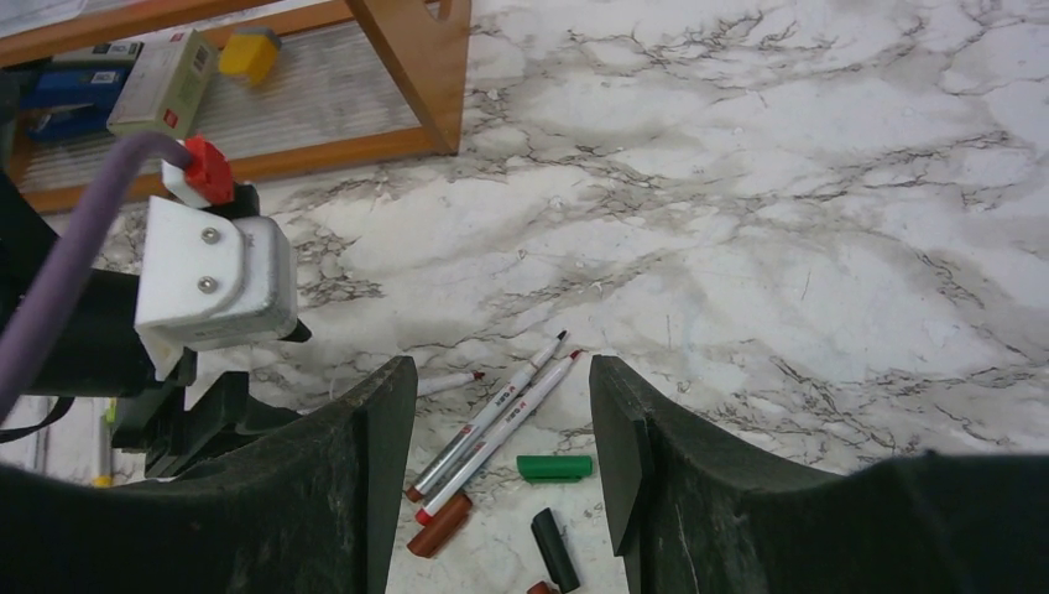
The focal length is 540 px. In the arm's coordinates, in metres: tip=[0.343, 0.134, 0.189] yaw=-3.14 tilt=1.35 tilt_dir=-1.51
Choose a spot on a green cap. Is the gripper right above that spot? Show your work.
Green cap: pixel (544, 469)
Going straight down, the gripper lands at: (590, 467)
Gap right in the picture ≈ -0.024 m
Gap up in the picture ≈ -0.001 m
Picture right, in the arm's axes = (cos(yaw), sin(yaw)) = (cos(-3.14), sin(-3.14)) = (-1.000, -0.002)
Picture up, in the arm's axes = (-sin(yaw), cos(yaw)) = (0.002, -1.000)
Move = gap right * picture right + gap up * picture up = -0.024 * (-1.000, -0.002) + (-0.001) * (0.002, -1.000) = (0.024, 0.001) m
Goal = tip + move = (0.343, 0.134) + (0.024, 0.001) = (0.367, 0.135) m
Length of the move = sqrt(0.024^2 + 0.001^2) = 0.024 m
Lined up (within 0.02 m)? 0.024 >= 0.02, so no
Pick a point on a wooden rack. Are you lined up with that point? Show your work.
Wooden rack: pixel (417, 36)
Going straight down, the gripper lands at: (590, 467)
Gap right in the picture ≈ -0.086 m
Gap up in the picture ≈ 0.265 m
Picture right, in the arm's axes = (cos(yaw), sin(yaw)) = (cos(-3.14), sin(-3.14)) = (-1.000, -0.002)
Picture up, in the arm's axes = (-sin(yaw), cos(yaw)) = (0.002, -1.000)
Move = gap right * picture right + gap up * picture up = -0.086 * (-1.000, -0.002) + 0.265 * (0.002, -1.000) = (0.087, -0.265) m
Goal = tip + move = (0.343, 0.134) + (0.087, -0.265) = (0.430, -0.131) m
Length of the move = sqrt(0.087^2 + (-0.265)^2) = 0.279 m
Lined up (within 0.02 m)? 0.279 >= 0.02, so no
